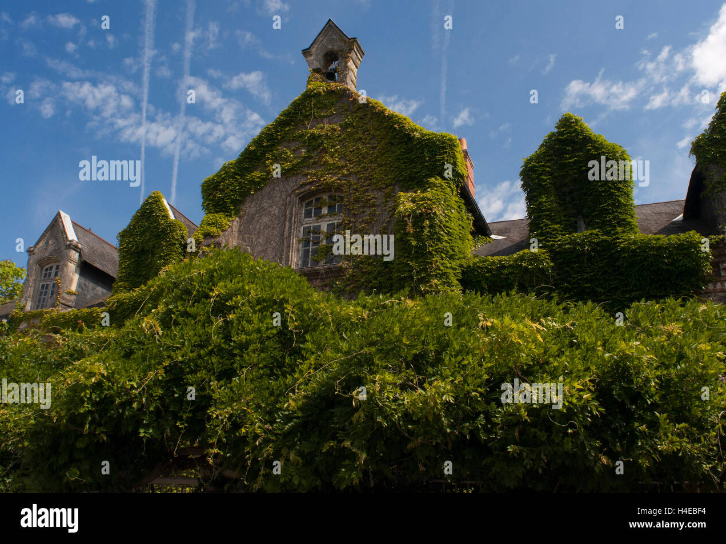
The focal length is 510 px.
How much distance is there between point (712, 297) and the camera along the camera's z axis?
1045 cm

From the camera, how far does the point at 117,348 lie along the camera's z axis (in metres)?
8.46

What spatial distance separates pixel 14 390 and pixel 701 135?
15.5 meters

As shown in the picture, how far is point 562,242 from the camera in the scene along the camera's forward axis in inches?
465

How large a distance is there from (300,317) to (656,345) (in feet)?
17.2

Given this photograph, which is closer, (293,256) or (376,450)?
(376,450)

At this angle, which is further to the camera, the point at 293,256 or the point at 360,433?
the point at 293,256

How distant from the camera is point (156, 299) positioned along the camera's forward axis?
32.1ft

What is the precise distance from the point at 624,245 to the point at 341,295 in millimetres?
6751

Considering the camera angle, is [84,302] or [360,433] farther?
[84,302]

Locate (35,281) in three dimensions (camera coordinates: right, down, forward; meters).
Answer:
(-13.36, 0.39, 20.88)

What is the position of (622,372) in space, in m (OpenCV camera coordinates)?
(3.12, 1.21, 6.15)

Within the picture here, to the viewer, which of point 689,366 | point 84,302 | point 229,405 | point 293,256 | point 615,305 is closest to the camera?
point 689,366

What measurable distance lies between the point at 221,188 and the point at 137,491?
10.3 m

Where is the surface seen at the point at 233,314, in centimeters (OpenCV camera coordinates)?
(-210, 70, 834)

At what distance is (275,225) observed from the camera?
15540 mm

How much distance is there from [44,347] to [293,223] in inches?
277

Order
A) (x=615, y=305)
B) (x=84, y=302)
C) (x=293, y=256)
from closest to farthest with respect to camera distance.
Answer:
(x=615, y=305) → (x=293, y=256) → (x=84, y=302)

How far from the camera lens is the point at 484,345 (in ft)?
21.5

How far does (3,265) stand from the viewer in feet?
114

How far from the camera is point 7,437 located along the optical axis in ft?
28.3

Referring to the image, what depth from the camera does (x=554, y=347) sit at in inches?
256

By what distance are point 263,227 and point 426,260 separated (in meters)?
5.89
